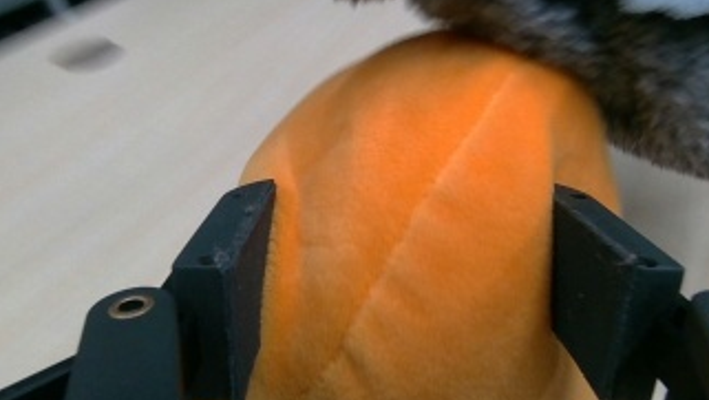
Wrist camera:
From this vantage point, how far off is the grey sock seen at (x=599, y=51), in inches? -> 4.5
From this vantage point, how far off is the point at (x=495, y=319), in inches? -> 3.2
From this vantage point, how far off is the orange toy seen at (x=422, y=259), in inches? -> 3.1
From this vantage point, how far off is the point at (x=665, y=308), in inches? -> 2.8
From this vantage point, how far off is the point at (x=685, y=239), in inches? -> 8.5
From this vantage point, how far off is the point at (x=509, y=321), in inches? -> 3.3
